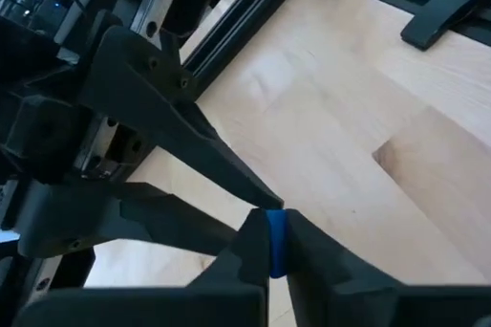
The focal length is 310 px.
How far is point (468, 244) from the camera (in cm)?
14.6
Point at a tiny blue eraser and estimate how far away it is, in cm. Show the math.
Location: (277, 215)
Edge pixels: (276, 209), (276, 277)
Size in the image = 277 - 209 = 68 px
Real size ≈ 2.1 cm
Distance = focal length · real size / size in the image = 310 · 2.1 / 68 = 9.6 cm
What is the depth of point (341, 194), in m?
0.205
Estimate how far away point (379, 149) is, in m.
0.200
